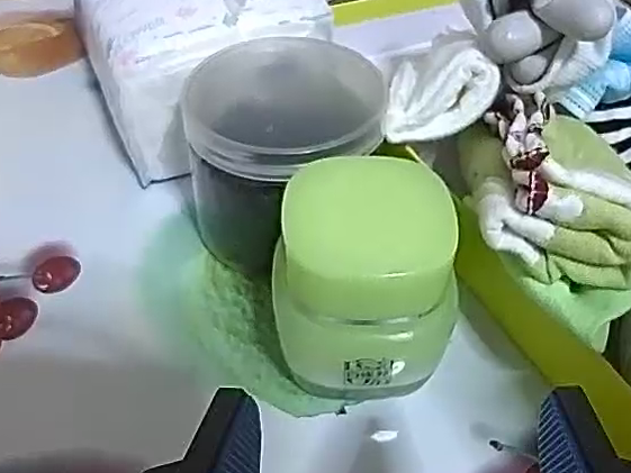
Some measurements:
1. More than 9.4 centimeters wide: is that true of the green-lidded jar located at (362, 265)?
No.
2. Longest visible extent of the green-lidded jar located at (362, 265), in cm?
Maybe 7.1 centimeters.
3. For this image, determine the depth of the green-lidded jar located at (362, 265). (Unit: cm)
Around 17.3 centimeters.
